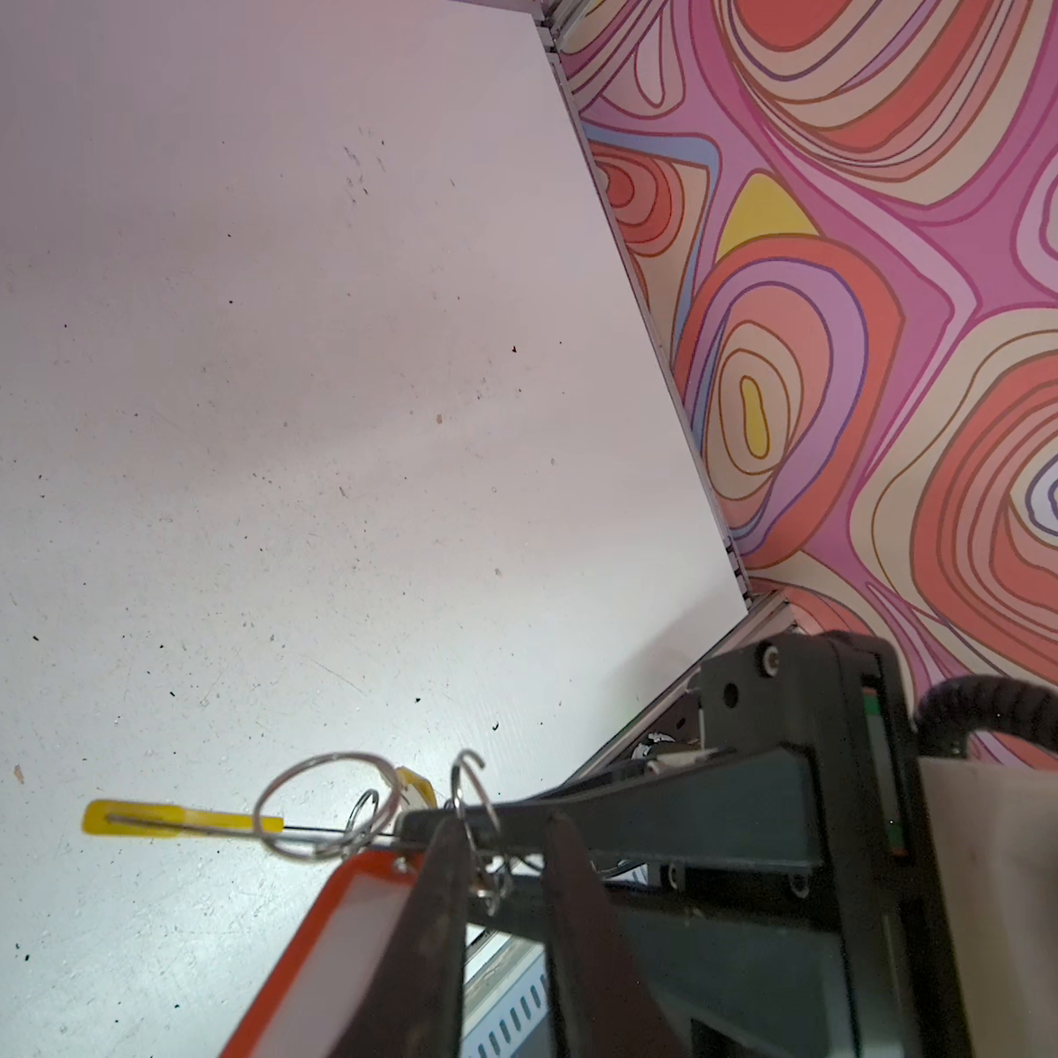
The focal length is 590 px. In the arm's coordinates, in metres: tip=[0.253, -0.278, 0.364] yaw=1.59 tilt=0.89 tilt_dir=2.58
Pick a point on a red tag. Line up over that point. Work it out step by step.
Red tag: at (339, 954)
Where the gripper would land: (184, 724)
Gap right in the picture ≈ -0.019 m (as if seen from straight overhead; perspective puts the point's pixel right of the landing spot)
Gap up in the picture ≈ -0.013 m
Picture right, in the arm's axes = (cos(yaw), sin(yaw)) = (cos(1.59), sin(1.59)) = (-0.019, 1.000)
Picture up, in the arm's axes = (-sin(yaw), cos(yaw)) = (-1.000, -0.019)
Move = gap right · picture right + gap up · picture up = -0.019 · (-0.019, 1.000) + (-0.013) · (-1.000, -0.019) = (0.013, -0.019) m
New position = tip + move = (0.253, -0.278) + (0.013, -0.019) = (0.266, -0.297) m
Length of the move = √(0.013² + (-0.019)²) = 0.023 m
Lined up already (within 0.02 m)? 0.023 ≥ 0.02, so no
